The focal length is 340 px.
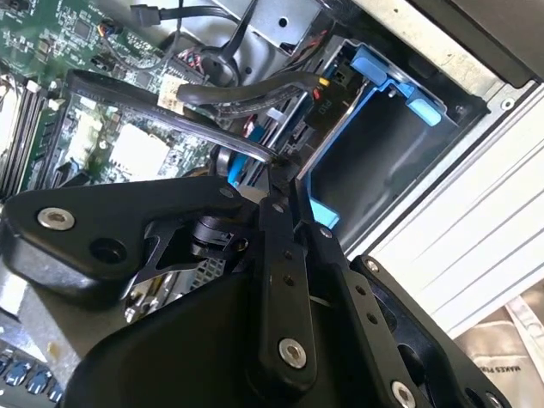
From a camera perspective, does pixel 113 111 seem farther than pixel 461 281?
No

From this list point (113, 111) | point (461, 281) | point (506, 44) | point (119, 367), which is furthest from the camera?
point (461, 281)

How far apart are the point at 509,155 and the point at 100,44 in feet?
1.247

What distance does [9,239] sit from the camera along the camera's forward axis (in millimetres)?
63

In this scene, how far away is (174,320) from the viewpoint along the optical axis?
6.7 centimetres

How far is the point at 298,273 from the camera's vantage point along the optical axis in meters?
0.087

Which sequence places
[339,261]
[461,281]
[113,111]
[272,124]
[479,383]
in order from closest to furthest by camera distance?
[479,383] < [339,261] < [272,124] < [113,111] < [461,281]

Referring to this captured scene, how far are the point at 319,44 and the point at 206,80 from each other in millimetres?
118

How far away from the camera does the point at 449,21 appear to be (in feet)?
0.415

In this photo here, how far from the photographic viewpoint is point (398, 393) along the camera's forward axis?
64mm

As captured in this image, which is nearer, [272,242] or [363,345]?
[363,345]

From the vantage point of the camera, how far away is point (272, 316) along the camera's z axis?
0.070 metres

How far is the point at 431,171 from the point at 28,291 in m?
0.156

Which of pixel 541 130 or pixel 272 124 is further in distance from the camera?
pixel 541 130

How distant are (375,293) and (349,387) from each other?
0.042 meters

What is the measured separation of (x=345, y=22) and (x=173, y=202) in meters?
0.123

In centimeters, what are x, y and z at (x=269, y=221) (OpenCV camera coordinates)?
(-0.1, 0.5, 10.4)

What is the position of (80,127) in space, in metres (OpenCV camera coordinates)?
(-0.179, -0.071, 0.314)

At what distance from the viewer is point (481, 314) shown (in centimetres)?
42.3

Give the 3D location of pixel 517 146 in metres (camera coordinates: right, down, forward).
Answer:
(0.230, -0.054, 0.315)

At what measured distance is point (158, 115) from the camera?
0.139m

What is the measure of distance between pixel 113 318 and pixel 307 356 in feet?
0.128

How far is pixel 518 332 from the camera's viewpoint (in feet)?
1.742
